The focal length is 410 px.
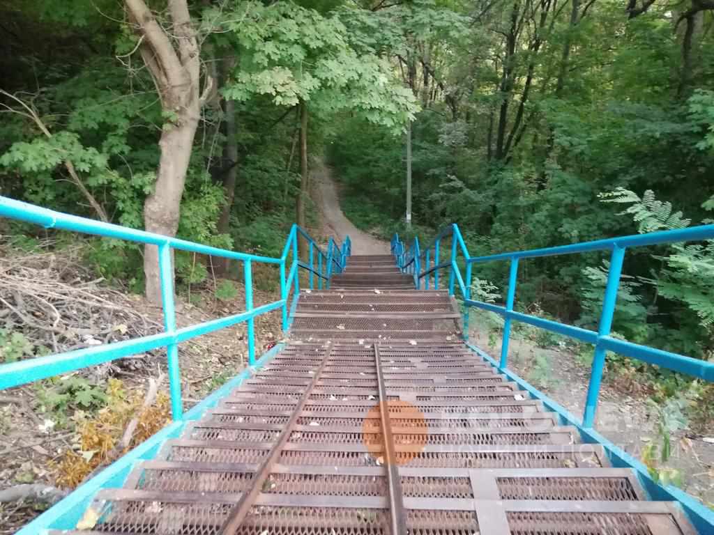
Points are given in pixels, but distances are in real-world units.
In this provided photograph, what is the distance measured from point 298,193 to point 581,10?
1194cm

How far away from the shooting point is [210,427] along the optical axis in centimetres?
239

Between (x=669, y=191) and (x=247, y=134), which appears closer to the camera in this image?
(x=669, y=191)

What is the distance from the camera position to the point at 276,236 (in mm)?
12703

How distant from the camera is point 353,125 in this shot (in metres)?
25.6

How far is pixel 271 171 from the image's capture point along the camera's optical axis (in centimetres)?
1370

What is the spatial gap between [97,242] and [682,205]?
9743 mm

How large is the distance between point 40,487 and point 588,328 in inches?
338

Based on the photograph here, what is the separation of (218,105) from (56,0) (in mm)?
2343

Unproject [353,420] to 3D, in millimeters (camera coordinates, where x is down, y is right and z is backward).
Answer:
(982, -25, -2604)

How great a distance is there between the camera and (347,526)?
1.56 metres

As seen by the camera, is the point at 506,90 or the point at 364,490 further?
the point at 506,90

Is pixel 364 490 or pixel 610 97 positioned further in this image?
pixel 610 97

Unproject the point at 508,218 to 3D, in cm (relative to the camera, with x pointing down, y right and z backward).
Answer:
(-164, 505, -1351)

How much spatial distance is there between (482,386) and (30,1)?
305 inches

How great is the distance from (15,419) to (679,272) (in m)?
7.67

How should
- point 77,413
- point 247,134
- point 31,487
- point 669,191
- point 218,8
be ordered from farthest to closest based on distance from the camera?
point 247,134 > point 669,191 > point 218,8 > point 77,413 > point 31,487

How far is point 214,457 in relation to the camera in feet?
6.82

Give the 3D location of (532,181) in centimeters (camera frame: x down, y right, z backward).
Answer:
(-288, 587, -1359)

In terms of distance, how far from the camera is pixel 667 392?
489 centimetres

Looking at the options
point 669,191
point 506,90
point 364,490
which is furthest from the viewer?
point 506,90

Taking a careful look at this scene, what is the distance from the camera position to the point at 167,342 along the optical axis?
2.24 m

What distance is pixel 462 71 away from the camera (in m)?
16.1
